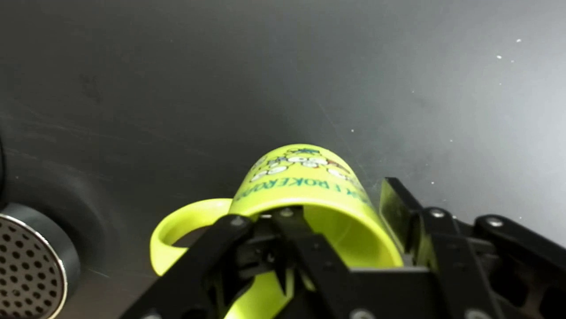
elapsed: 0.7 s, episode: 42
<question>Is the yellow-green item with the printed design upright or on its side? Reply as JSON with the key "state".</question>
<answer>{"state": "on its side"}</answer>
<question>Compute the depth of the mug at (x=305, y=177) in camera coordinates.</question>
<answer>14.7 centimeters</answer>
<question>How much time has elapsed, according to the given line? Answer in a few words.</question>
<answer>0.7 s</answer>
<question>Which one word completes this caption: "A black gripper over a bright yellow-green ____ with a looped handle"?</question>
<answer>Mug</answer>
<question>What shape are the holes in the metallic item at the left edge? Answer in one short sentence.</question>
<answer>The holes are round.</answer>
